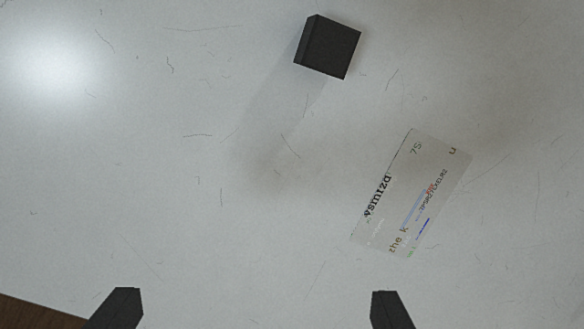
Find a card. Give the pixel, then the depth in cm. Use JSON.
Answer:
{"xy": [411, 194], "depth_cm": 21.9}

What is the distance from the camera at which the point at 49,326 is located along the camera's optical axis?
90.7cm

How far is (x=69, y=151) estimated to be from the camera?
0.173m

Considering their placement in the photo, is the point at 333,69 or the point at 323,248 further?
the point at 323,248

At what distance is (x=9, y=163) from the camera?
170 mm

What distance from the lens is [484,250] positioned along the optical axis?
25.0cm

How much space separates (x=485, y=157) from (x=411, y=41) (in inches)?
3.92

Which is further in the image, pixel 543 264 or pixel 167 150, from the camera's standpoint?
pixel 543 264

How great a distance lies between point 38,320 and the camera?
894mm

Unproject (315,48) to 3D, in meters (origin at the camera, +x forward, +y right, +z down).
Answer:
(0.153, 0.011, -0.055)

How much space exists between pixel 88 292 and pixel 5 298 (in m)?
0.950

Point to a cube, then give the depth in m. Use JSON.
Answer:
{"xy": [327, 46], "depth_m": 0.153}

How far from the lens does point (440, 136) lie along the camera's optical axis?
208 millimetres

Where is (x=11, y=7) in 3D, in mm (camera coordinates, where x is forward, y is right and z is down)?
(147, -129, -72)

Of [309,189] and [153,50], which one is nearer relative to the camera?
[153,50]

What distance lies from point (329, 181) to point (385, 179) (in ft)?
0.124

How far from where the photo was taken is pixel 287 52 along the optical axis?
0.571 feet

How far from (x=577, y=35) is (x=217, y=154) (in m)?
0.234

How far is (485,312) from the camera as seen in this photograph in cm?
27.5
